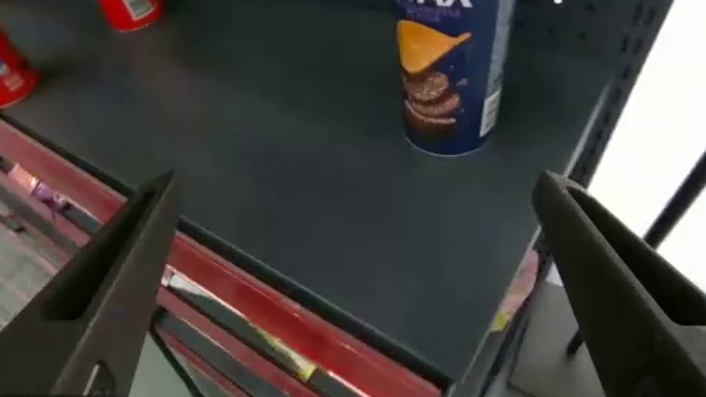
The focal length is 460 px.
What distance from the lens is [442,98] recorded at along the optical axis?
0.297m

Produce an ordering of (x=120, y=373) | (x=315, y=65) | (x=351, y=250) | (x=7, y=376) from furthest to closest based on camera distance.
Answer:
(x=315, y=65), (x=351, y=250), (x=120, y=373), (x=7, y=376)

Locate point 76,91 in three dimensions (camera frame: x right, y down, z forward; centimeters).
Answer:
(-28.2, -10.9, 44.8)

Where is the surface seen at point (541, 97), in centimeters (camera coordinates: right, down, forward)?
(14.6, -7.8, 36.7)

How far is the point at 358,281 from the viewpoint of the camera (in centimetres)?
28.5

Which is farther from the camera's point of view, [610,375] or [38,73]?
[38,73]

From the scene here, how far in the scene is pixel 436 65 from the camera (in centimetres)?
27.8

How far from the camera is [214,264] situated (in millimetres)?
310

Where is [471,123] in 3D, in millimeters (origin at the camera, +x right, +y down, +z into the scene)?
(79, -50, 314)

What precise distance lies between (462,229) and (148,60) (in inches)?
14.45

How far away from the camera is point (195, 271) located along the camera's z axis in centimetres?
32.8

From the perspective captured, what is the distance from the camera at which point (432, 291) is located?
0.278 meters

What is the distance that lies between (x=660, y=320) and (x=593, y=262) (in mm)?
20

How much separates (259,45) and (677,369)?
44.9cm

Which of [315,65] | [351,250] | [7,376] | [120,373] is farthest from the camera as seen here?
[315,65]

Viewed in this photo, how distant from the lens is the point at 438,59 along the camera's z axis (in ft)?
0.901

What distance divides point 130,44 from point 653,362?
54.6 centimetres

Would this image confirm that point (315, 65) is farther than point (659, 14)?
Yes

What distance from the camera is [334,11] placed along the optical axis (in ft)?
1.576

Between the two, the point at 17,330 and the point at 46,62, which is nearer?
the point at 17,330

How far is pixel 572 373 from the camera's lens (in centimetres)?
108.1

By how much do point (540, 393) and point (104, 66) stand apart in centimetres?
108.7

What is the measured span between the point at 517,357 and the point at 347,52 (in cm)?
94.7
